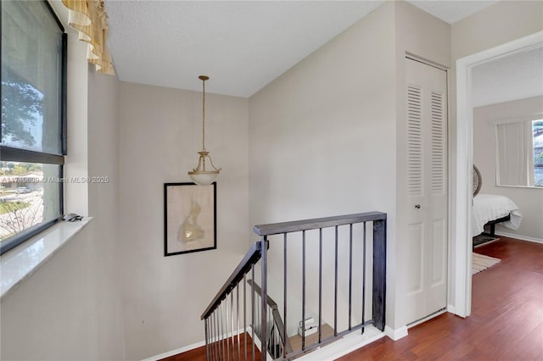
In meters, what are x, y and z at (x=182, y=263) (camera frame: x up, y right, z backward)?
(-1.31, -1.40, -3.93)

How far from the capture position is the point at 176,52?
2650 mm

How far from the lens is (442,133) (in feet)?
6.68

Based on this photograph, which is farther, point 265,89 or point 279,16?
point 265,89

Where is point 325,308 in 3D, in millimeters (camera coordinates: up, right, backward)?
(-1308, 552, -2549)

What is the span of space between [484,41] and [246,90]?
2870 mm

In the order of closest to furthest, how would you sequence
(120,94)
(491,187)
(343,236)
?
(343,236) < (120,94) < (491,187)

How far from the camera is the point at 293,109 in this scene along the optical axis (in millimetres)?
3010

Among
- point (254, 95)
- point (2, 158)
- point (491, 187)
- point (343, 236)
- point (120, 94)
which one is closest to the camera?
point (2, 158)

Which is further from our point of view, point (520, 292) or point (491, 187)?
point (491, 187)

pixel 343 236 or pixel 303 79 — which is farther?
pixel 303 79

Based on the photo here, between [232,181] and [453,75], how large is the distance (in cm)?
325

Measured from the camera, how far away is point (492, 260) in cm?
331

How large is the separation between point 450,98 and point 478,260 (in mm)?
2509

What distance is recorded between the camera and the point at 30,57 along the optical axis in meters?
1.16

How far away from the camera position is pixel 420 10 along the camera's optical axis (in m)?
1.88

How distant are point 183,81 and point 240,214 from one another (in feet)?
7.50

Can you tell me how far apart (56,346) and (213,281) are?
125 inches

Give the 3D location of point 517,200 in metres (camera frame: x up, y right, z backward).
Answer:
(-0.38, 4.64, -4.70)

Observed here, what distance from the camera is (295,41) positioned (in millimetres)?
2404

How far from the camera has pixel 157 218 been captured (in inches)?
149

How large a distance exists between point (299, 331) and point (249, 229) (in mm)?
1852

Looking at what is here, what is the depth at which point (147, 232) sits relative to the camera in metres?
3.70
